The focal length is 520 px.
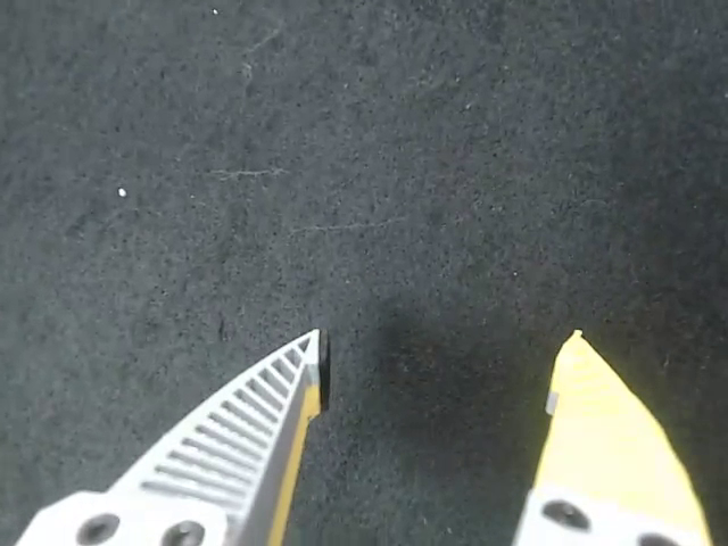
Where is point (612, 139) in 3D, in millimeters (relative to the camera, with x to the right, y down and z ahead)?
(71, -35, 142)

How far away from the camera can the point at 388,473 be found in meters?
0.144

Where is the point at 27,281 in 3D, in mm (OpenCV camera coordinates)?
(-95, 4, 152)

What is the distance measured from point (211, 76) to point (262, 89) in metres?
0.015

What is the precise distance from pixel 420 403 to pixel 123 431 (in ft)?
0.280

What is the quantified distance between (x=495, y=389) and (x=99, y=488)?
0.382 ft

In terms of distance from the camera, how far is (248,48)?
149mm

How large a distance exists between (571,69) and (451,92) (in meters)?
0.033

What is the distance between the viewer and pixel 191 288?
149mm

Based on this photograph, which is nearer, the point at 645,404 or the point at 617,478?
the point at 617,478

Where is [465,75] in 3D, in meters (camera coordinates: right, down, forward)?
(0.032, -0.053, 0.145)

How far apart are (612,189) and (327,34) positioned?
90 millimetres

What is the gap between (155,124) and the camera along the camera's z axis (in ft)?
0.493

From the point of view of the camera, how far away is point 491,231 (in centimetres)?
14.4

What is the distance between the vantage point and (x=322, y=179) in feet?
0.482

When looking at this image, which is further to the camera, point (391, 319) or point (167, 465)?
point (391, 319)

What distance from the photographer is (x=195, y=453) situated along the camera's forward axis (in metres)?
0.089

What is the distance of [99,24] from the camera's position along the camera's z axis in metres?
0.152

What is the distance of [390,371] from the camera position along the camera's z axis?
14.5 centimetres

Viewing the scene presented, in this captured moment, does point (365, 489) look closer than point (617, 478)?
No

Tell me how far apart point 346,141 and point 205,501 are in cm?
10.0
